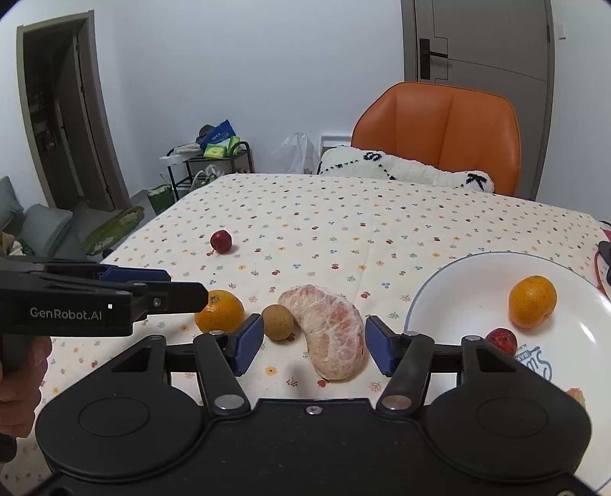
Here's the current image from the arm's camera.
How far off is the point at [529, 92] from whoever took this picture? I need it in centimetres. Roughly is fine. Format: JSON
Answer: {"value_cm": 104}
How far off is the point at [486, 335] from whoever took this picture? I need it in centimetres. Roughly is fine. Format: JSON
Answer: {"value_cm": 18}
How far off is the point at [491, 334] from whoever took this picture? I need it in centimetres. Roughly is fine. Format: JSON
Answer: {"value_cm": 16}
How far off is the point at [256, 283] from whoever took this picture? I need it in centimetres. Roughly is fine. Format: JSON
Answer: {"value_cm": 26}
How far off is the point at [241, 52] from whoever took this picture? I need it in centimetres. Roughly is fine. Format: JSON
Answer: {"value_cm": 145}
